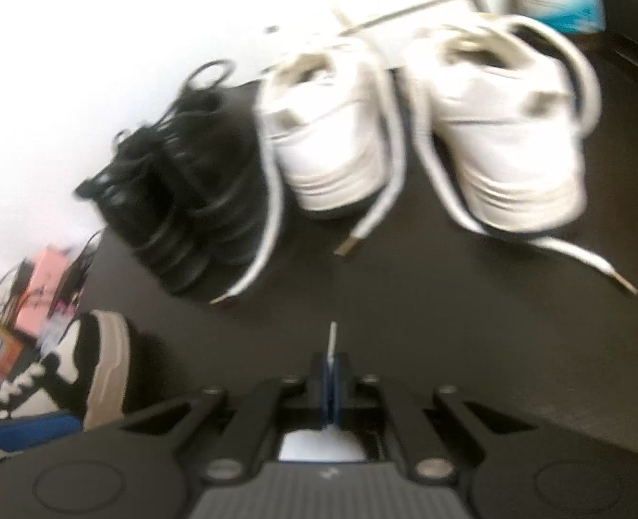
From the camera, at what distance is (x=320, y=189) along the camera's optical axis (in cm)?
26.8

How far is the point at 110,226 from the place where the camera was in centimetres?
30.0

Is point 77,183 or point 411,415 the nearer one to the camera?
point 411,415

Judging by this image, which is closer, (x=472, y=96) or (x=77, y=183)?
(x=472, y=96)

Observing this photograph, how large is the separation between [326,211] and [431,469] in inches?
9.59

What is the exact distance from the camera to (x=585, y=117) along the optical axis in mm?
172

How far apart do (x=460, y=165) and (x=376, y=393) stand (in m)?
0.17

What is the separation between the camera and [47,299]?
53.8 cm

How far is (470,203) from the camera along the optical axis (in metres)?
0.22

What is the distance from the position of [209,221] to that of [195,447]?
9.71 inches

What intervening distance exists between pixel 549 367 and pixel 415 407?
130 mm

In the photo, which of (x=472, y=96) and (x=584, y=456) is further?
(x=472, y=96)

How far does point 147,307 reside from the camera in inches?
13.86

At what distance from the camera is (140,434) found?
0.06 metres

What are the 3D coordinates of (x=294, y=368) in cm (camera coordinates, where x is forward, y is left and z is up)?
(23.1, 1.7, -7.3)

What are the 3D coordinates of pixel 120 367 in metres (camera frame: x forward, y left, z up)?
(0.270, 0.177, -0.093)

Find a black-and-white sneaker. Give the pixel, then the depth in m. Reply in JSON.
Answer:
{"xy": [95, 366], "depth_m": 0.251}

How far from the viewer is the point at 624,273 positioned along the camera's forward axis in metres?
0.15

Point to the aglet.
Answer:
(334, 332)
